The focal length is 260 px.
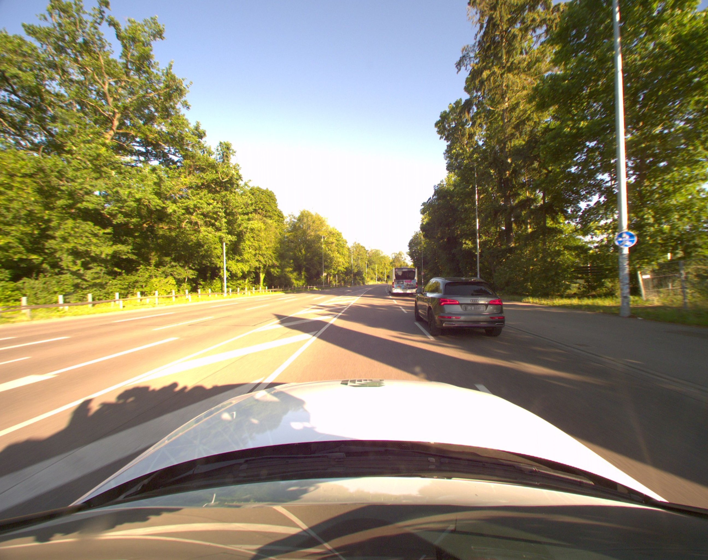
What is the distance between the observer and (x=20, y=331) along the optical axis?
919cm

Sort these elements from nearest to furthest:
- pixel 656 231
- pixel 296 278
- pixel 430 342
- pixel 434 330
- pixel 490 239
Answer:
pixel 430 342
pixel 434 330
pixel 656 231
pixel 490 239
pixel 296 278

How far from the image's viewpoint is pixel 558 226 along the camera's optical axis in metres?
19.6

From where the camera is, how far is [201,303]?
21556 millimetres

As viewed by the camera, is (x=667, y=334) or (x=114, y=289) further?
(x=114, y=289)

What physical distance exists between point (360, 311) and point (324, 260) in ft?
179

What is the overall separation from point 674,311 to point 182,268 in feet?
114

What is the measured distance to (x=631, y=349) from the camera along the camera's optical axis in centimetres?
575

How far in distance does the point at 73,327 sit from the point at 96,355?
6.44 m

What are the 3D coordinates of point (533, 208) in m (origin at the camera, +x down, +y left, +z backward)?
(-4.43, -11.24, -17.04)

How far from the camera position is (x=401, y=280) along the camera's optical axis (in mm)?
26085

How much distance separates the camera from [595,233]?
13442 mm

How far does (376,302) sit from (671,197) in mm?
16181

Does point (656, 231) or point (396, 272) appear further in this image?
point (396, 272)

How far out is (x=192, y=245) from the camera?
2930cm

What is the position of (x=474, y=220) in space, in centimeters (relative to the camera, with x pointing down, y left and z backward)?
(-650, -1314, -3023)

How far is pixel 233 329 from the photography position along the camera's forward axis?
8668 mm

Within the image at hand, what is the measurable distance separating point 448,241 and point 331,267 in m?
36.9

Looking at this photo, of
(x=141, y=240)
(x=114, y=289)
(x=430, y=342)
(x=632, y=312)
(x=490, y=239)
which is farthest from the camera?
(x=141, y=240)

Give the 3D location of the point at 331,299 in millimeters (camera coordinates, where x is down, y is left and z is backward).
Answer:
(1779, 2332, -22612)

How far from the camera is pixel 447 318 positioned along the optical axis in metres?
6.32

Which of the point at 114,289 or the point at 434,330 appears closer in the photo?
the point at 434,330

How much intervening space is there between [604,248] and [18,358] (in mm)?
21499
